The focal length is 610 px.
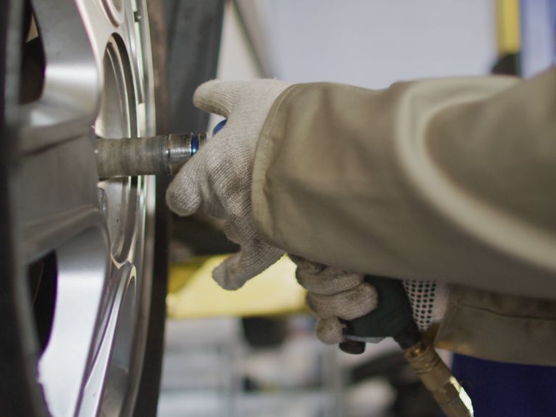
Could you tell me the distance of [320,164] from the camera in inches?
19.3

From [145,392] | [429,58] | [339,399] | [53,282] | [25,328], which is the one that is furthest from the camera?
[429,58]

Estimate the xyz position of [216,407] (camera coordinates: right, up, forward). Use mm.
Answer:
(-213, -694, 2143)

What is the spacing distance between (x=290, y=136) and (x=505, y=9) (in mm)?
2783

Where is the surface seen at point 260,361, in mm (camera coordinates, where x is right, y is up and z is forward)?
(-68, -592, 2358)

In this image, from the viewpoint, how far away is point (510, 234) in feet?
1.36

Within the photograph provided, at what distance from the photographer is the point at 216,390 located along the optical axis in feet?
7.11

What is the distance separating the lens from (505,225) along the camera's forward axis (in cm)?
42

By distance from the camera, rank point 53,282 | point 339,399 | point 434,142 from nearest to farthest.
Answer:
point 434,142, point 53,282, point 339,399

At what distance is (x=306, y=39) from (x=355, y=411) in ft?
5.84

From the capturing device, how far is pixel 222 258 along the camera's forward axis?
124 cm

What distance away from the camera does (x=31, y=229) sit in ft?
1.37

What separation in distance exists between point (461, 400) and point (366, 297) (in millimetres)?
181

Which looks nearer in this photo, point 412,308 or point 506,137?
point 506,137

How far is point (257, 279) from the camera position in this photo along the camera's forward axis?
4.27 feet

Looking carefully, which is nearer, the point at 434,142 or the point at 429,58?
the point at 434,142

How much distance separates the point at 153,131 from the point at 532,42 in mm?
2502

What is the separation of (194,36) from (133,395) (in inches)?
20.8

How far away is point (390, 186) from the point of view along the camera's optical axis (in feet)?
1.46

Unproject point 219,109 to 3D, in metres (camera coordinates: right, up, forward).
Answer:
(-0.06, 0.10, 0.60)

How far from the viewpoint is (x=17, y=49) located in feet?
1.12

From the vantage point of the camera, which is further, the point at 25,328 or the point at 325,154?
the point at 325,154

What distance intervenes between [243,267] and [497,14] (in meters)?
2.79
